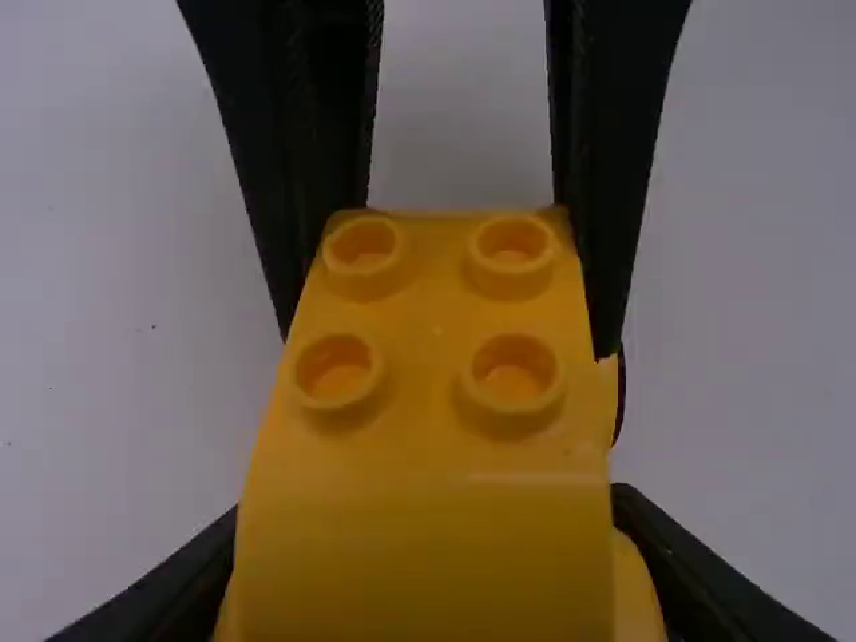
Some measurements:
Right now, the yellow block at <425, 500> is 2.0 inches from the gripper tips.
